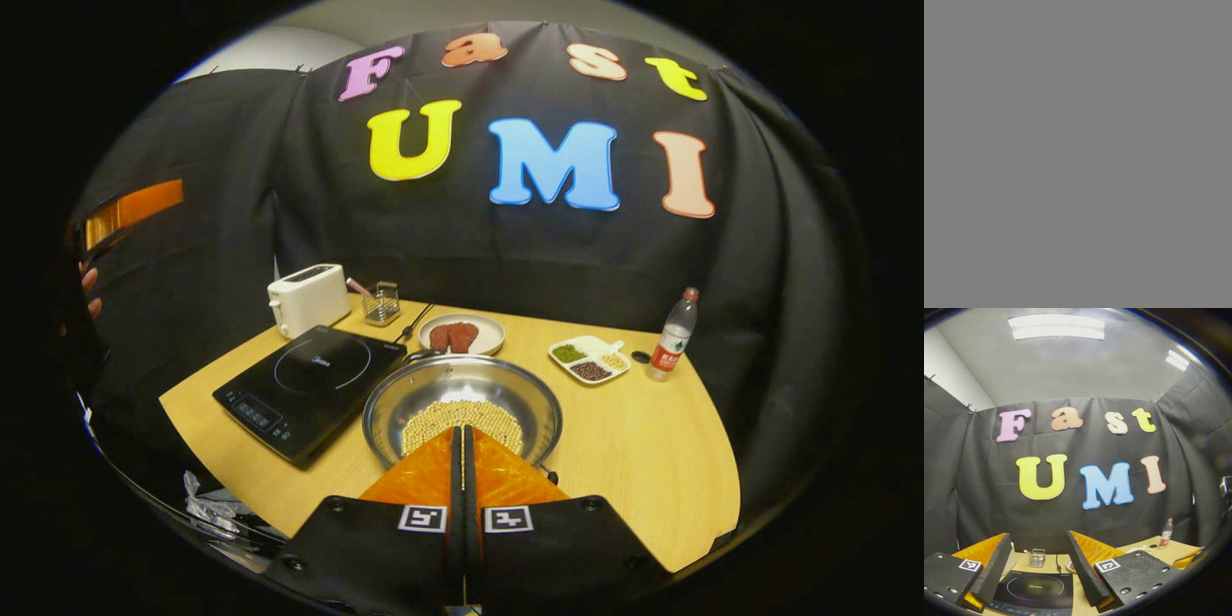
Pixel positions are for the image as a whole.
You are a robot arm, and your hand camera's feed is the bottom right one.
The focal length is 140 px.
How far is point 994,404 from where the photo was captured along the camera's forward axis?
7.618 feet

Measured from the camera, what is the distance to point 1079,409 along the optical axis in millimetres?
1154

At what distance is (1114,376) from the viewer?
2007 mm

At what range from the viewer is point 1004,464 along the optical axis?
877 mm

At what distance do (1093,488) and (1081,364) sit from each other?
89.69 inches

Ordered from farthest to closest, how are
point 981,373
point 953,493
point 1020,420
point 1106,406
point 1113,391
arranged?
1. point 1113,391
2. point 981,373
3. point 1106,406
4. point 1020,420
5. point 953,493

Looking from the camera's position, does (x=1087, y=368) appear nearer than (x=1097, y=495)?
No

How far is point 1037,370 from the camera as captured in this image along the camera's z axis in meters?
1.847

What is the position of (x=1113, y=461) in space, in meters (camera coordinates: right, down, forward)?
(0.264, -0.006, 0.981)

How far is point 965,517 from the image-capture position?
657 millimetres

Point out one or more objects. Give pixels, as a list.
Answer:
- cooktop (1034, 588)

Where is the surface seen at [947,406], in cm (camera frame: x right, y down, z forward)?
(-115.4, -62.4, 73.6)

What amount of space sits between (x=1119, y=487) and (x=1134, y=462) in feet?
0.838

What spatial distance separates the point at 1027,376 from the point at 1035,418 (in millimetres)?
1668

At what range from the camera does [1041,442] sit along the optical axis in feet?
3.216

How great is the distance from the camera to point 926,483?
1.460ft

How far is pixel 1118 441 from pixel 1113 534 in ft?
2.554

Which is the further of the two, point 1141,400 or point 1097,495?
point 1141,400
